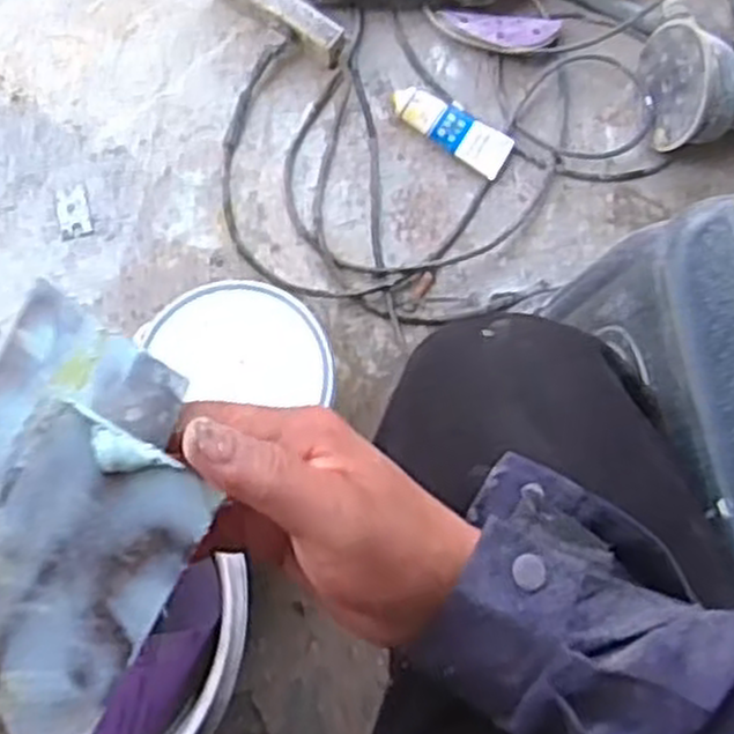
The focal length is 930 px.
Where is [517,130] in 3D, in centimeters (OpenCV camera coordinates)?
(16.6, -26.3, 98.6)

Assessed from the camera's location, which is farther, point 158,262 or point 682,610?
point 158,262

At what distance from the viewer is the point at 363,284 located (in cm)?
92.7

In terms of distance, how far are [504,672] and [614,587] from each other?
0.058 meters

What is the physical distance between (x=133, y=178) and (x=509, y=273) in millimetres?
397

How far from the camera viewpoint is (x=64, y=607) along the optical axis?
35.9 centimetres

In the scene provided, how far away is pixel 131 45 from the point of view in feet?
3.214

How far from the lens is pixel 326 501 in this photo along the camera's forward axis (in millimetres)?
372

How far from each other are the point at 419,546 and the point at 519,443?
0.439 ft

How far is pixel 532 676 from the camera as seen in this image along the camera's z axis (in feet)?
1.329

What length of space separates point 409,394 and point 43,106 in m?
0.613

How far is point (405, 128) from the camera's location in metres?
0.977

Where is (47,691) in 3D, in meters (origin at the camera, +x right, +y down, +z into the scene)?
(-0.113, 0.110, 0.361)

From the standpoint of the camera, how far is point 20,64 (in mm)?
959

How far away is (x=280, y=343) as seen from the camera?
2.436 feet

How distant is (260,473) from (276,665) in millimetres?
520

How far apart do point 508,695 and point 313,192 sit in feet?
2.064

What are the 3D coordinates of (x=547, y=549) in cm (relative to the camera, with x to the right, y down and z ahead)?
(7.7, 7.3, 41.4)

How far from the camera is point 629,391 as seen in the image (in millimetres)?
564

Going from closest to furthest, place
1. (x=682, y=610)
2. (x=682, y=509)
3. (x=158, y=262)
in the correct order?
(x=682, y=610) → (x=682, y=509) → (x=158, y=262)

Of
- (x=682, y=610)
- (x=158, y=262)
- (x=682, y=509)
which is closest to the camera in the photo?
(x=682, y=610)

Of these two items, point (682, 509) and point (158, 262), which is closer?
point (682, 509)
